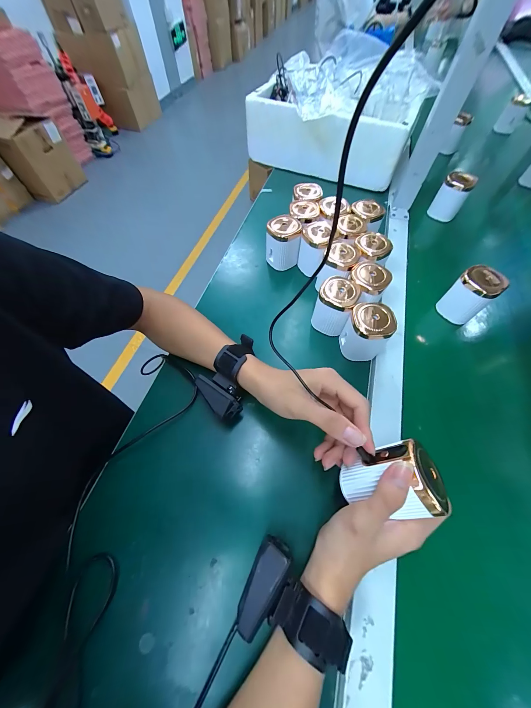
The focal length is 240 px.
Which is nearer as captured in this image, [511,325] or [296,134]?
[511,325]

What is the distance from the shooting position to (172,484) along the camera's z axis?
0.32 m

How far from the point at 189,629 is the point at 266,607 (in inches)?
3.47

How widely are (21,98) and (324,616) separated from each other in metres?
2.89

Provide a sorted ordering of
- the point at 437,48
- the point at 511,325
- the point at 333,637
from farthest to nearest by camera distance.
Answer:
1. the point at 437,48
2. the point at 511,325
3. the point at 333,637

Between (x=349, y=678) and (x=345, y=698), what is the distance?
0.01 m

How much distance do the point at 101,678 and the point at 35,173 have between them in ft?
8.03

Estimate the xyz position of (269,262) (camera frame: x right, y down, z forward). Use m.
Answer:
(0.007, -0.174, 0.468)

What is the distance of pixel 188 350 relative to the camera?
0.33m

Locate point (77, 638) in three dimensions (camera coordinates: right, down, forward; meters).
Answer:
(-0.174, 0.263, 0.226)

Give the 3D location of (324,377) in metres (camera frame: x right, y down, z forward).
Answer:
(0.060, 0.024, 0.248)

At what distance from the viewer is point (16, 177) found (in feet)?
5.25

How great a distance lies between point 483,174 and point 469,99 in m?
1.53

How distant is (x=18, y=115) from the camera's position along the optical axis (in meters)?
1.61

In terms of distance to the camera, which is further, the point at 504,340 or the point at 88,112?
the point at 88,112

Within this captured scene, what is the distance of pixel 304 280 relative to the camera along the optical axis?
0.47 meters

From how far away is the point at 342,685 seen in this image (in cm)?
21.1

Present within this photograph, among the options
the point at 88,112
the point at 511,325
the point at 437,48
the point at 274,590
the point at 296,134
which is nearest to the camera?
the point at 274,590

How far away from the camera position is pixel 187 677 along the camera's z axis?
0.711ft

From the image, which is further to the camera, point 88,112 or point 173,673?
point 88,112

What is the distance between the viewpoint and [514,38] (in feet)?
4.92

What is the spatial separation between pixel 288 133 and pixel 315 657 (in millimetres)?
910

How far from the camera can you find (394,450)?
22.3 cm
